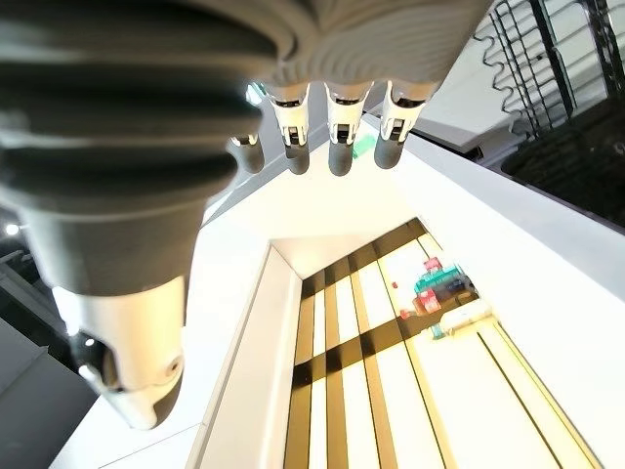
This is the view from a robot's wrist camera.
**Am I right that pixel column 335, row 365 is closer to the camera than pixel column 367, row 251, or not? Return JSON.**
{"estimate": true}

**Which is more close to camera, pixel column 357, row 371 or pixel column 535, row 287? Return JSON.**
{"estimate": "pixel column 535, row 287"}

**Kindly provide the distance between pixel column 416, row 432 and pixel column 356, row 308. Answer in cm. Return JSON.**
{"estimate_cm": 43.6}

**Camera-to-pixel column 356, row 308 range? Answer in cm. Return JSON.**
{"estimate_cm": 107.0}

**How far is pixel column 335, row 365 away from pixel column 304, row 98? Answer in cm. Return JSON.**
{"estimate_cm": 92.4}

